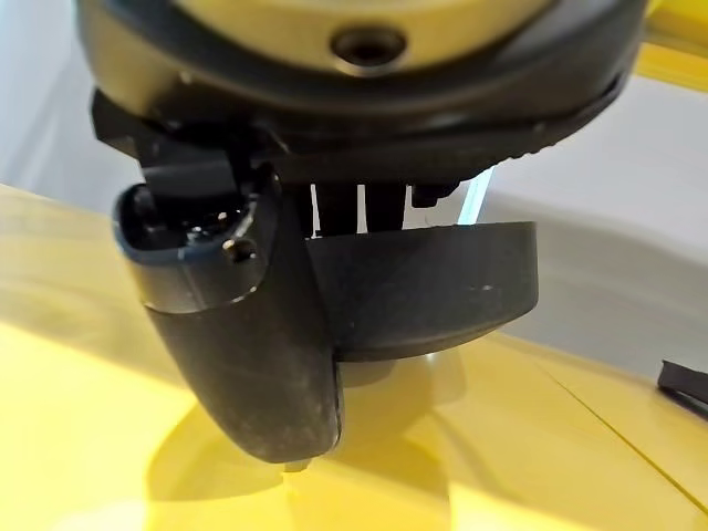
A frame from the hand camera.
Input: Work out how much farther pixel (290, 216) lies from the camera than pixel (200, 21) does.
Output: Around 2.5 cm.
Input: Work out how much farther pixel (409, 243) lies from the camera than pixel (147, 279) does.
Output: Around 3.6 cm.
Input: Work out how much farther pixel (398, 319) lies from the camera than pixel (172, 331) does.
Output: Around 2.4 cm.
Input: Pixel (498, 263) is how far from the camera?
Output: Around 9.6 cm.
